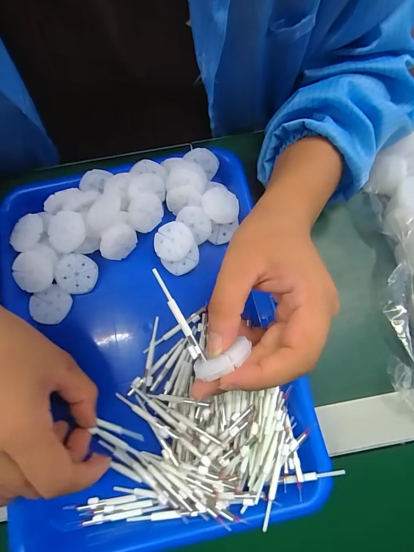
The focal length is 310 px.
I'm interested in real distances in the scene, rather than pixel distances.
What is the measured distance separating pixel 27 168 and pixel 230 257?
0.291 m

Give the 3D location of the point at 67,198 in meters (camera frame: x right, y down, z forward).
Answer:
(-0.131, -0.073, 0.291)

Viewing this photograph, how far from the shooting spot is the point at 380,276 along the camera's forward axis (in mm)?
305

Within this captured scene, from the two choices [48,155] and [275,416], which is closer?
[275,416]

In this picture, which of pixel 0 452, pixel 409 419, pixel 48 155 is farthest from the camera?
pixel 48 155

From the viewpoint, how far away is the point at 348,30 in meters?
0.251

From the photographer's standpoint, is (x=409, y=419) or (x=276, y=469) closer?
(x=276, y=469)

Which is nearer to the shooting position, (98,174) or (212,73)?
(212,73)

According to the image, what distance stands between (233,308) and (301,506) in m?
0.169

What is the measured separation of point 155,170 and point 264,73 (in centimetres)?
13.4

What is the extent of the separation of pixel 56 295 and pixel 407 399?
13.10 inches

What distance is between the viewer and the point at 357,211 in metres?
0.325

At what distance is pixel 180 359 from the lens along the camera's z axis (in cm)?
28.4

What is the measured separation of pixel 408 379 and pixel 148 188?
288 millimetres

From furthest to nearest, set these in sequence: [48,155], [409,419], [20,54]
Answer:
[48,155] > [409,419] > [20,54]

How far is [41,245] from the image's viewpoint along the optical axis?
28.9 cm

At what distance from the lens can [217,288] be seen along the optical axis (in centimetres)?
20.0

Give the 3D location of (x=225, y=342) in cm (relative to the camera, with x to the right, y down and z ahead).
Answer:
(1.1, 4.0, 18.9)

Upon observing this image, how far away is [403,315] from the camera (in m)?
0.287

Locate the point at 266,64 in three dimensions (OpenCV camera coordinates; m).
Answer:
(0.052, -0.187, 0.272)

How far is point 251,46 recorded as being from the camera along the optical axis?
0.825 feet

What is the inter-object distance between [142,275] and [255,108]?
0.211 m

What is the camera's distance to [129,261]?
0.311 meters
